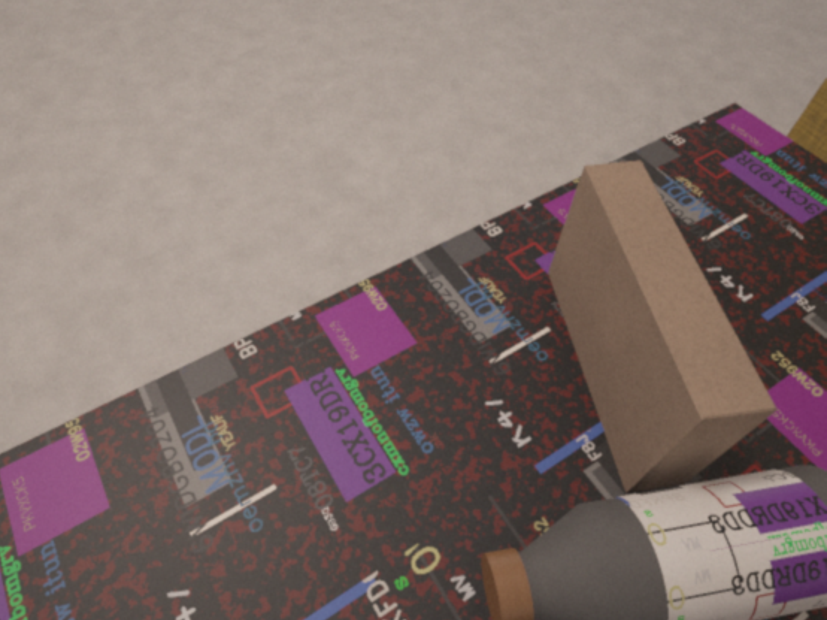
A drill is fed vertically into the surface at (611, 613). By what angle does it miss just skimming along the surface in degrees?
41
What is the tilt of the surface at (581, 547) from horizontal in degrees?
32
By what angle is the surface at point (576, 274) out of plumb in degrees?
0
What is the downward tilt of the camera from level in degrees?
56
